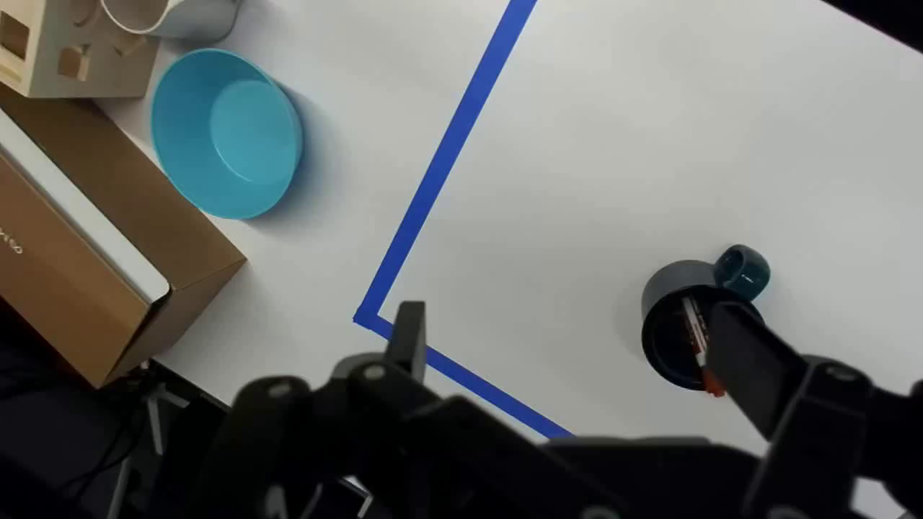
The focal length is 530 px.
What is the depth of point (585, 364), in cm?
60.3
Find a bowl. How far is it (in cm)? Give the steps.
Position in the image: (226, 123)
Edges: (164, 74), (283, 193)
Size in the image = √((283 - 164)² + (193 - 74)²) = 168 px
Physical size ≈ 17.9 cm
Depth = focal length × physical size / size in the image = 530 × 17.9 / 168 = 56.5 cm
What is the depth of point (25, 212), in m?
0.565
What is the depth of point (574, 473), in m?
0.076
